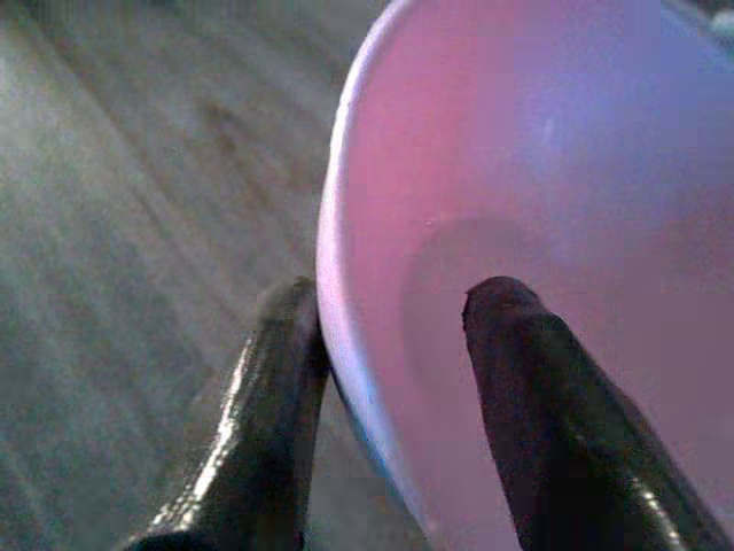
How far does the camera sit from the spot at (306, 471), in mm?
70 mm.
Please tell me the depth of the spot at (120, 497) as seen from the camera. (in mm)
111 mm.
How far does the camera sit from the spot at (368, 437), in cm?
7 cm.
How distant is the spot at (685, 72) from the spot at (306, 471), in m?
0.18 m.
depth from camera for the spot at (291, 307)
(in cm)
8 cm.
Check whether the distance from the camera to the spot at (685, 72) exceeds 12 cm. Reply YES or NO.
YES.
